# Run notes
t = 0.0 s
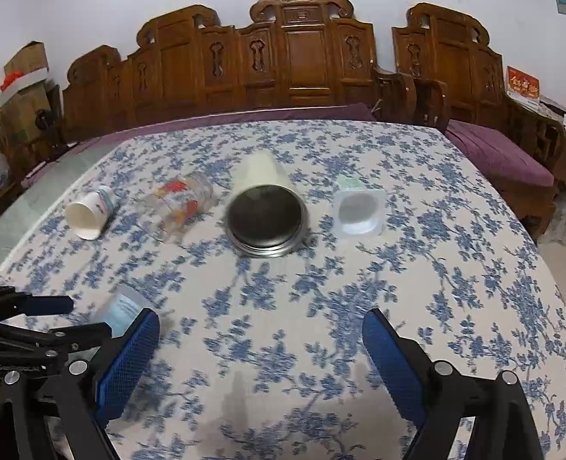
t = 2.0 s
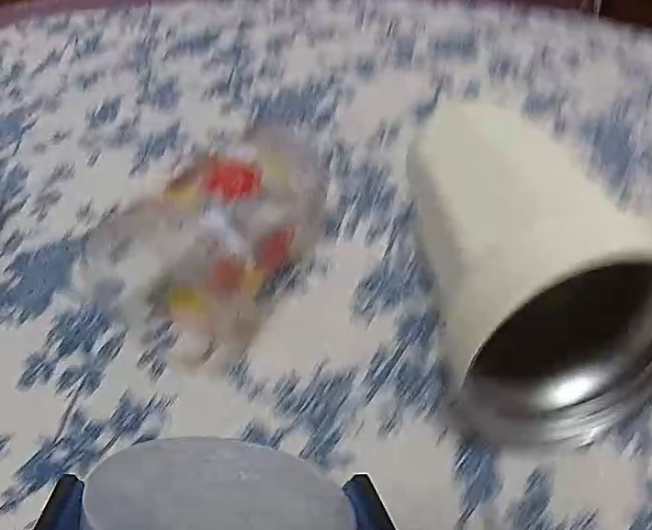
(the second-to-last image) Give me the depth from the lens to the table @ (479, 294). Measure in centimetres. 23.5
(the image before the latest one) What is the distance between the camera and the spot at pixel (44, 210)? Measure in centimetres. 47.1
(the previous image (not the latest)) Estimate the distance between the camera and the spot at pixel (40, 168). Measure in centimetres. 112.5
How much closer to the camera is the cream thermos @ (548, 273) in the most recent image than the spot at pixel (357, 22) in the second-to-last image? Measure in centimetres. 85.2
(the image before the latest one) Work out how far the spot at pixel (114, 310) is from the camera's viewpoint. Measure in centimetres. 18.7
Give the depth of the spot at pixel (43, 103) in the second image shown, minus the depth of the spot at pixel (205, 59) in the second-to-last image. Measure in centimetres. -75.7
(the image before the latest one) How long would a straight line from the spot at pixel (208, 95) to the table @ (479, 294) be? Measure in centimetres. 144.3
